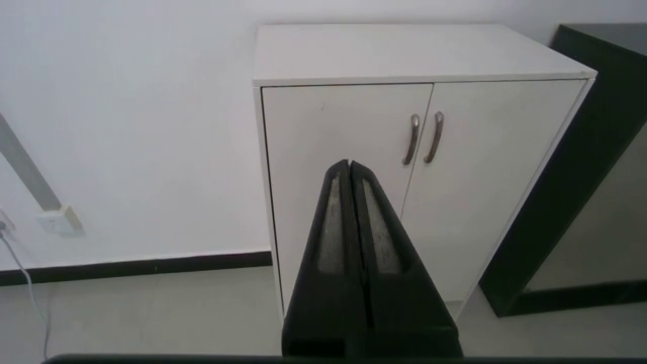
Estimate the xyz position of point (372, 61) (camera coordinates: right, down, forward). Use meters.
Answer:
(0.071, -0.175, 0.458)

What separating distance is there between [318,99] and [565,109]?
382 mm

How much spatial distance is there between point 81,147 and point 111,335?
1.701 ft

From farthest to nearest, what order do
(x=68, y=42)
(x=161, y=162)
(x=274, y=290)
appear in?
(x=274, y=290)
(x=161, y=162)
(x=68, y=42)

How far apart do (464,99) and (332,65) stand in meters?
0.191

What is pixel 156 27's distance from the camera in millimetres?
588

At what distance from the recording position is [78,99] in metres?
0.651

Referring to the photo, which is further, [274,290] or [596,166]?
[274,290]

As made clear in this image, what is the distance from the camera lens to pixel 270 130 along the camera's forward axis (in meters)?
0.438

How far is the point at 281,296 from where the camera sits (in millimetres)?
712

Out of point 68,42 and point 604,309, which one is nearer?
point 68,42

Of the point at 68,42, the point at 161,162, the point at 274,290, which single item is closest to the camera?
the point at 68,42

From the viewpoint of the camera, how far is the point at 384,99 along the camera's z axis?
17.34 inches

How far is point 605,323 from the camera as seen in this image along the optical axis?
968 millimetres

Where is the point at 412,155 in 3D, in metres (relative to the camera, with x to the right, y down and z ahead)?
(0.138, -0.048, 0.499)

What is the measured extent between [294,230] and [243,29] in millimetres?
381

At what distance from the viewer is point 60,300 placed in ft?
3.102

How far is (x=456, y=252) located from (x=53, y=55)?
870mm

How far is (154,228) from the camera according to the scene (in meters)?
0.898

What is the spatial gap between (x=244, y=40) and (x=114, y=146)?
377mm

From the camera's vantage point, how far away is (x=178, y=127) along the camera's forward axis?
71.7 cm

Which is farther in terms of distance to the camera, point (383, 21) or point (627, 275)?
point (627, 275)

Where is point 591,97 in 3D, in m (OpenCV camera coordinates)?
(0.504, -0.166, 0.607)
